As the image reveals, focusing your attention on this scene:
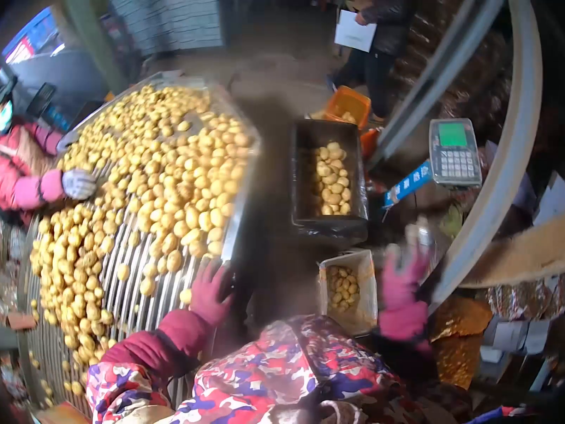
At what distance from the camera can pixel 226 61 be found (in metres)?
1.75

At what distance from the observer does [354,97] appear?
113.0cm

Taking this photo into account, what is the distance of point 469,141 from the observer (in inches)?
15.91

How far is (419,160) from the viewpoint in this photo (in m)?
1.31

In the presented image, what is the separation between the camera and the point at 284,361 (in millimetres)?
242

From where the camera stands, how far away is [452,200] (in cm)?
127.3

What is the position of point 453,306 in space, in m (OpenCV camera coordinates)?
(1.145, 0.626, 1.004)

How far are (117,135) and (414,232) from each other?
1021mm

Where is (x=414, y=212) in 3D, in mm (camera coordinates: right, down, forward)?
(1084, 0, 1553)

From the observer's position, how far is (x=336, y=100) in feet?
3.96

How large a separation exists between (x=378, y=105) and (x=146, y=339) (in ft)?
6.84

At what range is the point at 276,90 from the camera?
2.04 meters

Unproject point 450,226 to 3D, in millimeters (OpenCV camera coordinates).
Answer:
(1268, 108, 1275)

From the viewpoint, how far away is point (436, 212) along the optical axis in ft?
4.62

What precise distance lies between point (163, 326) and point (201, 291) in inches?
4.67
